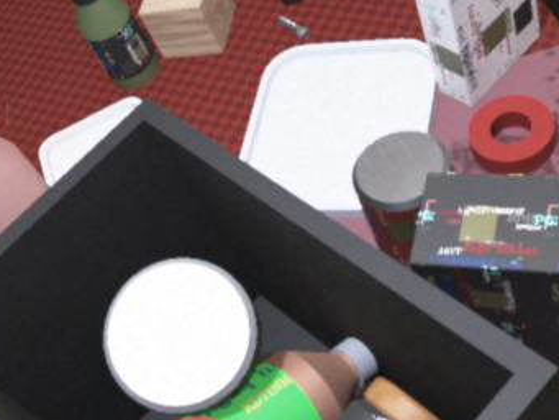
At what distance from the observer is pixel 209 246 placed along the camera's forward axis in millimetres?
659

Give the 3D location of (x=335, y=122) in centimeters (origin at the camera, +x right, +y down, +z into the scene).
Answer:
(4.8, -7.6, 80.6)

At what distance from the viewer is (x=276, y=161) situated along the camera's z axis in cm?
80.2

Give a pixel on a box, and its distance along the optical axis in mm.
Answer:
[518,261], 496 mm

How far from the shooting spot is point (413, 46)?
2.679 ft

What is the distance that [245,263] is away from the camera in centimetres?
67.3

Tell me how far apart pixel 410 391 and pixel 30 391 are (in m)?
0.244

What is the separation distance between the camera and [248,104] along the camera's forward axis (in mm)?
859

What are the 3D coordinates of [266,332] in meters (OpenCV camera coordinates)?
(-0.010, 0.093, 0.708)

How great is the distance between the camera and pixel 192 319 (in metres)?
0.509

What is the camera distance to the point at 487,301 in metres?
0.530

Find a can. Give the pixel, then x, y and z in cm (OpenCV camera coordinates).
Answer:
[182, 337], at (-5.3, 6.9, 50.7)

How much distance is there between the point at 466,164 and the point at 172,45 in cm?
32.8

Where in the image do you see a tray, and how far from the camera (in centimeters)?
(336,114), 81.1 centimeters

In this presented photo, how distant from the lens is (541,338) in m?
0.553
